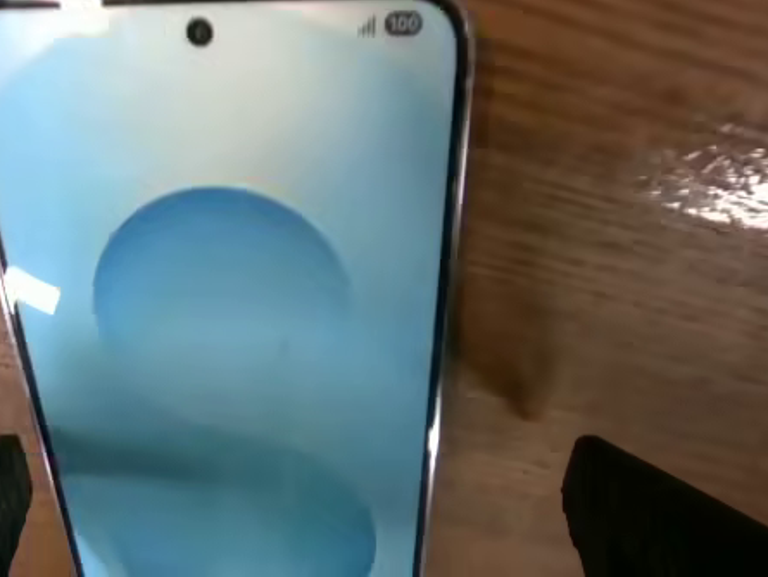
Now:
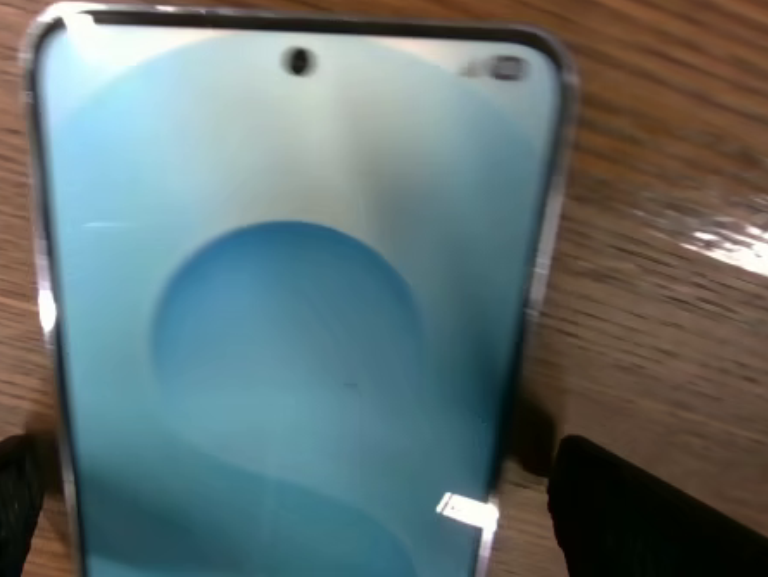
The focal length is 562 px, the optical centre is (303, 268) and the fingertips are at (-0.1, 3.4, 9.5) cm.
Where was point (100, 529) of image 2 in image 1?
[73, 477]
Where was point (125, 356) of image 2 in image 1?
[72, 321]
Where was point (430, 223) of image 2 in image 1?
[342, 180]
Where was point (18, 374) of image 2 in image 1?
out of view
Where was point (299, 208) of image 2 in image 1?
[216, 173]
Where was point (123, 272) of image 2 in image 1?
[59, 243]
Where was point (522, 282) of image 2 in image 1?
[444, 233]
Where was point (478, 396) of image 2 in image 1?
[409, 340]
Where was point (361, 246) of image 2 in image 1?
[281, 206]
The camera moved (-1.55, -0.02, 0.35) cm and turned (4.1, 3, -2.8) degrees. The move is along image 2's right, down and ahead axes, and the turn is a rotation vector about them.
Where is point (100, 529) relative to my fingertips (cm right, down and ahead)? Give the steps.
Match in image 1: (73, 477)
Lens distortion: small
Without the rotation = (73, 477) rotated by (-4.1, -3, 2.8) degrees = (19, 517)
Shift in x = 19 - 100 = -81 px
Pixels from centre = 19 - 303 = -284 px
Depth = (focal length × move right - pixels from centre × move ahead) / shift = (562 × (-1.55) - (-284) × 0.35) / (-81) = (-871.1 - (-99.4)) / (-81) = -771.7 / (-81) = 9.5 cm
Right of the camera = (x - centre x) × depth / focal length = (100 - 303) × 9.5 / 562 = -3.4 cm
Down from the camera = (y - centre y) × depth / focal length = (529 - 268) × 9.5 / 562 = 4.4 cm
Offset = (right, down, depth) - fingertips = (-3.4, 4.4, 9.5) - (-0.1, 3.4, 9.5) = (-3.3, 1.0, 0.0) cm
Would the fingertips close on that exact spot? maybe
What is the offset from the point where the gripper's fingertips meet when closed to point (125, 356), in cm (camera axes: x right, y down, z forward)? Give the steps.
Match in image 1: (72, 321)
Lens distortion: small
Without the rotation = (72, 321) rotated by (-4.1, -3, 2.8) degrees = (31, 351)
Shift in x = 31 - 125 = -94 px
Pixels from centre = 31 - 303 = -272 px
Depth = (focal length × move right - pixels from centre × move ahead) / shift = (562 × (-1.55) - (-272) × 0.35) / (-94) = (-871.1 - (-95.2)) / (-94) = -775.9 / (-94) = 8.3 cm
Right of the camera = (x - centre x) × depth / focal length = (125 - 303) × 8.3 / 562 = -2.6 cm
Down from the camera = (y - centre y) × depth / focal length = (356 - 268) × 8.3 / 562 = 1.3 cm
Offset = (right, down, depth) - fingertips = (-2.6, 1.3, 8.3) - (-0.1, 3.4, 9.5) = (-2.5, -2.1, -1.2) cm
Would the fingertips close on that exact spot? no
